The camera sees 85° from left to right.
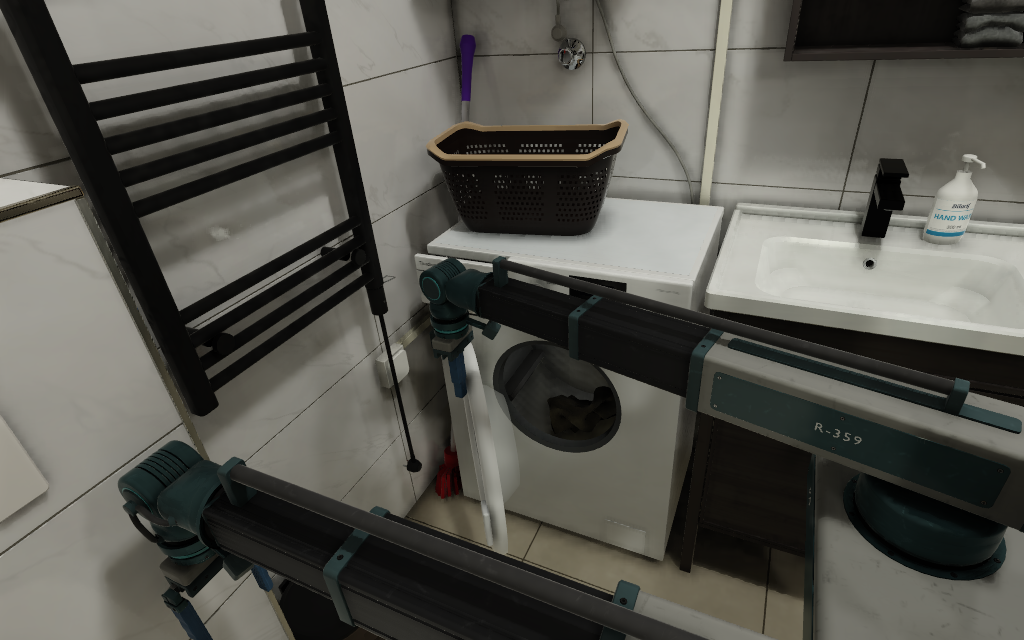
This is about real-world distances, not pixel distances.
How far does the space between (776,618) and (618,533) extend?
40.5 cm

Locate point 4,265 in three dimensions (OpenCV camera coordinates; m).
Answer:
(-0.472, -0.051, 0.520)

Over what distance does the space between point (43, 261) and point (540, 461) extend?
3.765ft

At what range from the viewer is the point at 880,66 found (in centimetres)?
113.6

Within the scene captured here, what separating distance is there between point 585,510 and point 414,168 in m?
0.998

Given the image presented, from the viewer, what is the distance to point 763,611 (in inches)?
53.01

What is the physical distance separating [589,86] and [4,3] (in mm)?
1117

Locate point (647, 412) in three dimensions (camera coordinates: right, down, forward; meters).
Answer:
(0.300, 0.204, 1.236)

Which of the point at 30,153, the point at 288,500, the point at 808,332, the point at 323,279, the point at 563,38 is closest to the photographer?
the point at 288,500

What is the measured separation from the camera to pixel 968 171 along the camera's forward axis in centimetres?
109.0

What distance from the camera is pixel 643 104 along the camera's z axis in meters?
1.366

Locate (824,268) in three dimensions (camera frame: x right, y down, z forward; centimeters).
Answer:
(68.2, -11.2, 122.1)

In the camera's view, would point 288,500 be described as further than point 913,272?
No

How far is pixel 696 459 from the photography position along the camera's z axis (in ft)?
4.096

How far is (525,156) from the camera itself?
115.1cm

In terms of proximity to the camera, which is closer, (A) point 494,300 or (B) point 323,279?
(A) point 494,300

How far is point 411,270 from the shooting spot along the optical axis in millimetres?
1482

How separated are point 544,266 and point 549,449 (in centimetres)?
52.5

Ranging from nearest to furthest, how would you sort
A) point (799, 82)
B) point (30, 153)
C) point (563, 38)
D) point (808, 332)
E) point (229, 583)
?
point (30, 153), point (229, 583), point (808, 332), point (799, 82), point (563, 38)

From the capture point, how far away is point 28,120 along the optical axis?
2.255 feet

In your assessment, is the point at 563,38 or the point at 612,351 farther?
the point at 563,38

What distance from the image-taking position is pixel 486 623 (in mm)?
404

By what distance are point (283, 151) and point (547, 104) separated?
763mm
